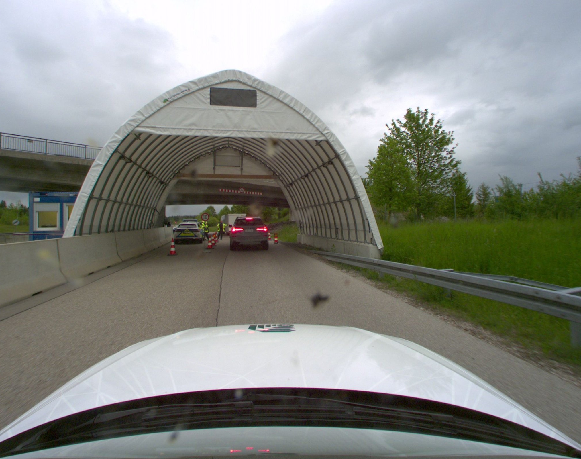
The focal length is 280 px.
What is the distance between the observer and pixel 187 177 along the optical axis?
18369mm

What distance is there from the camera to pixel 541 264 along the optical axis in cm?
588

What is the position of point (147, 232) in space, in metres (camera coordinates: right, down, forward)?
(-7.72, 0.14, 14.28)

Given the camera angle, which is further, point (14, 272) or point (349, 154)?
point (349, 154)

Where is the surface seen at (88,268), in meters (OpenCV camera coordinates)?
(-6.04, 1.15, 7.85)

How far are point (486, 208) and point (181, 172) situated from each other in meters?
18.2

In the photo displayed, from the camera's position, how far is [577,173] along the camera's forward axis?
14.5m

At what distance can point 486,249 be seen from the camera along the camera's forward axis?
23.2ft

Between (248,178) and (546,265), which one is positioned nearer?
(546,265)

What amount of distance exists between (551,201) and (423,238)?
675 centimetres

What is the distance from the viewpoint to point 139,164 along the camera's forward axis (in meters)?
11.7

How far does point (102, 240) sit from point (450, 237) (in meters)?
11.3

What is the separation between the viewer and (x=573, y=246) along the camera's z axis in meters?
6.10

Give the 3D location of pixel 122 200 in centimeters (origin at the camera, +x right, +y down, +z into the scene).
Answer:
(-747, -126, 1163)

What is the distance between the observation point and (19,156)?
18141 millimetres

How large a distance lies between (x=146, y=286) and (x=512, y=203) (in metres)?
15.9

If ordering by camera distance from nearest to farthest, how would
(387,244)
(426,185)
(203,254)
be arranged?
(387,244)
(203,254)
(426,185)

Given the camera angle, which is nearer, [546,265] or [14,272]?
[14,272]

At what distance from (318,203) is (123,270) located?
10.3 meters

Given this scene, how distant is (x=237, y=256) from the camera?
1189 centimetres

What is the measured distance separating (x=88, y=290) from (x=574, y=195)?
65.8ft

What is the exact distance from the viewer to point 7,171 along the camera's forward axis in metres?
19.2

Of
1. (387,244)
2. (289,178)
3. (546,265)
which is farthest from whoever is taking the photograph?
(289,178)
